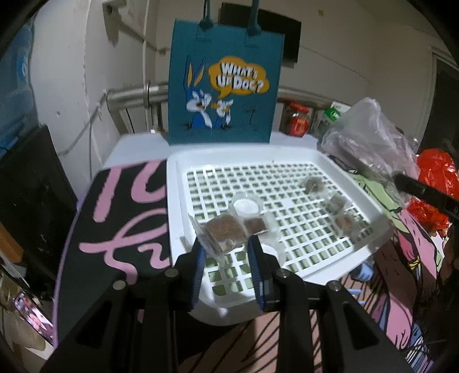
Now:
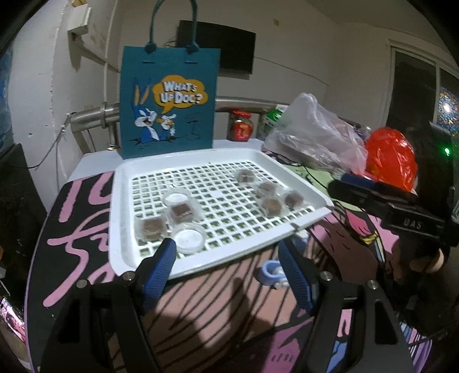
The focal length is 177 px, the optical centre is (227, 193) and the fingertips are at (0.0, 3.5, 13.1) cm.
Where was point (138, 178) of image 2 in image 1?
[194, 172]
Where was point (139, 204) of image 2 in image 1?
[200, 208]
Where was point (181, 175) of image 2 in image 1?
[244, 174]
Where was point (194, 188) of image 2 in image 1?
[261, 192]
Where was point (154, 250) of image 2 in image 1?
[226, 272]
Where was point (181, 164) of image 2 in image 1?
[243, 160]
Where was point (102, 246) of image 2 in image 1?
[154, 260]
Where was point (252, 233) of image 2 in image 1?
[326, 256]
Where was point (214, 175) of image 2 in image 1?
[280, 178]
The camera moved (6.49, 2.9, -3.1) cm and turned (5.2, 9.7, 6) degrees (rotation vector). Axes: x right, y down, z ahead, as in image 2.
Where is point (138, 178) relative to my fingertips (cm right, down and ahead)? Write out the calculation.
Same point in image 1: (194, 172)
Lens distortion: too large to triangulate
Estimated depth ≈ 30.6 cm
Right of the camera ≈ -16.9 cm
Down from the camera ≈ -3.0 cm
From the fingertips = (right, down, depth) - fingertips = (-16.9, -3.0, 30.6) - (0.0, 3.5, 13.1) = (-16.9, -6.5, 17.5) cm
Would closing now pinch that exact spot? no
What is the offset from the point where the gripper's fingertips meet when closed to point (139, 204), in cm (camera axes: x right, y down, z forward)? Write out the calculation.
Same point in image 1: (200, 208)
Lens distortion: too large to triangulate
Estimated depth ≈ 24.4 cm
Right of the camera ≈ -13.4 cm
Down from the camera ≈ 1.6 cm
From the fingertips = (right, down, depth) - fingertips = (-13.4, 1.6, 24.4) - (0.0, 3.5, 13.1) = (-13.4, -1.9, 11.3) cm
Would closing now pinch that exact spot? no
